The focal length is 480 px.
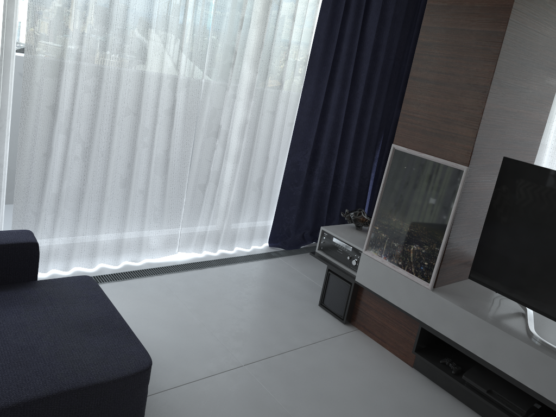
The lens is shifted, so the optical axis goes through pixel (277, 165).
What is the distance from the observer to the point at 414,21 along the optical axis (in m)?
4.41

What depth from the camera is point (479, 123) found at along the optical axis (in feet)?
8.09

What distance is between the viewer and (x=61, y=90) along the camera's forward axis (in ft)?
8.96

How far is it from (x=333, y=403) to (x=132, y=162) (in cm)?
186

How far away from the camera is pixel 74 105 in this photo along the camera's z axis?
2814 millimetres

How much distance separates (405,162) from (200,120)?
4.75ft

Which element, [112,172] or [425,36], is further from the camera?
[112,172]

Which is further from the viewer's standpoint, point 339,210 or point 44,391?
point 339,210

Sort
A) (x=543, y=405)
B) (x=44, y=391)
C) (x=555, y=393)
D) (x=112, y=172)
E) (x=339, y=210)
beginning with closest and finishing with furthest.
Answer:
(x=44, y=391) → (x=555, y=393) → (x=543, y=405) → (x=112, y=172) → (x=339, y=210)

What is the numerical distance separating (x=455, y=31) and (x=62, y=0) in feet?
7.01

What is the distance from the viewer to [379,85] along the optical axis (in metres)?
4.48

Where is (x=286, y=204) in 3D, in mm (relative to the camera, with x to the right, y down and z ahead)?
(72, 333, 4123)

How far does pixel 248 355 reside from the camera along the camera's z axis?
258cm

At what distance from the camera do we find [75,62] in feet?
9.07

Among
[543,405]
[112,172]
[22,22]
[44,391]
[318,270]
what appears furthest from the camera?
[318,270]

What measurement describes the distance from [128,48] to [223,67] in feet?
2.23

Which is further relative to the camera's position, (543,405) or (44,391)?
(543,405)

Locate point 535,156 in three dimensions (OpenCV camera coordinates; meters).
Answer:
(1.61, -0.06, 2.99)

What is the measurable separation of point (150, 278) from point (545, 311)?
2.33 meters

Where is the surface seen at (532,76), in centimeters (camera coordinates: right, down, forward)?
(142, -50, 267)

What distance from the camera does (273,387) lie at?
2.36 meters

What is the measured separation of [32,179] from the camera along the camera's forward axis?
9.22ft

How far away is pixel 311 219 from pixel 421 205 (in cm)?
181
